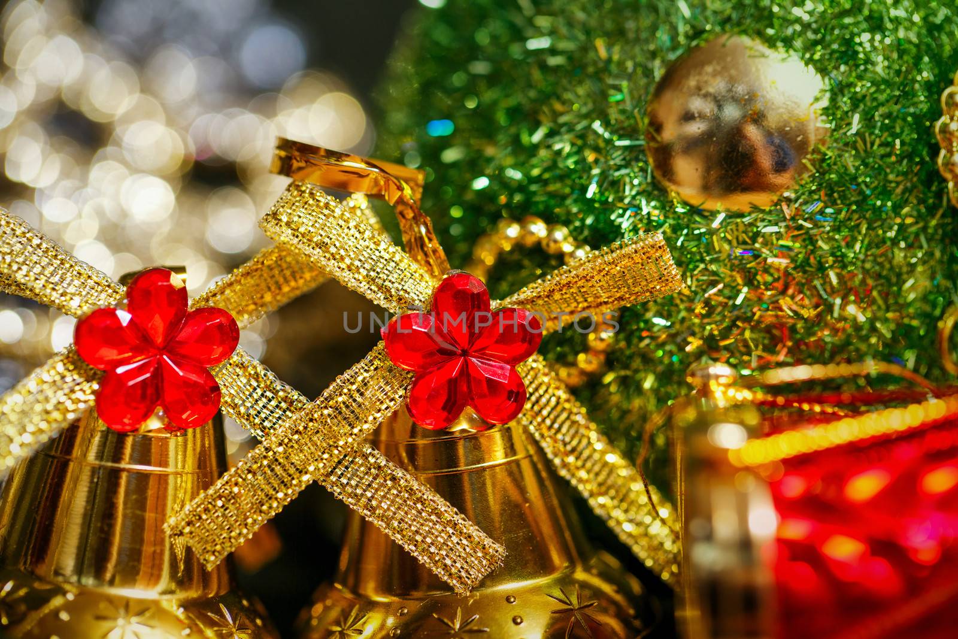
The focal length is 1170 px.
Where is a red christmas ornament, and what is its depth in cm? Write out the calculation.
Position in the image: (156, 354)
Edges: (133, 429), (175, 276)
Size in the image = √((175 − 133)² + (429 − 276)²) = 159 px
Physical size ≈ 1.7 cm
Depth = focal length × physical size / size in the image = 1170 × 1.7 / 159 = 12.5 cm
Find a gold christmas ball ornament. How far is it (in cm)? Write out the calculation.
Position in the image: (734, 124)
Edges: (655, 173), (816, 73)
Size in the image = √((816 − 655)² + (173 − 73)²) = 190 px
Physical size ≈ 2.2 cm
Depth = focal length × physical size / size in the image = 1170 × 2.2 / 190 = 13.5 cm
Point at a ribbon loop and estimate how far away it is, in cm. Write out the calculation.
Position in the image: (373, 186)
Edges: (280, 138), (448, 263)
Size in the image = √((448 − 280)² + (263 − 138)²) = 209 px
Physical size ≈ 2.4 cm
Depth = focal length × physical size / size in the image = 1170 × 2.4 / 209 = 13.4 cm
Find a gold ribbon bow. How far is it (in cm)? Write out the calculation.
Position in the image: (388, 382)
Edges: (261, 225), (668, 509)
Size in the image = √((668 − 261)² + (509 − 225)²) = 496 px
Physical size ≈ 5.6 cm
Depth = focal length × physical size / size in the image = 1170 × 5.6 / 496 = 13.2 cm
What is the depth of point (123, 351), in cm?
12.4
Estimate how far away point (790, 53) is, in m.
0.14
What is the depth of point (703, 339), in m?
0.14
